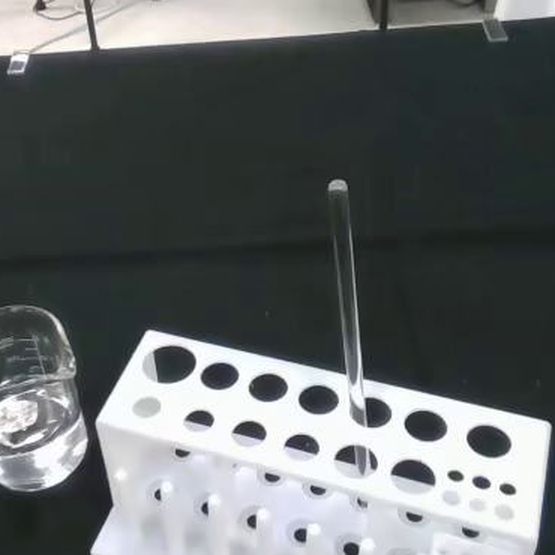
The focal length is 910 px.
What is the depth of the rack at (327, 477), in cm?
46.0
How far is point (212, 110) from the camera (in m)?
0.878
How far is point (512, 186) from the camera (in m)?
0.759
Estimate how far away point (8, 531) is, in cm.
54.6
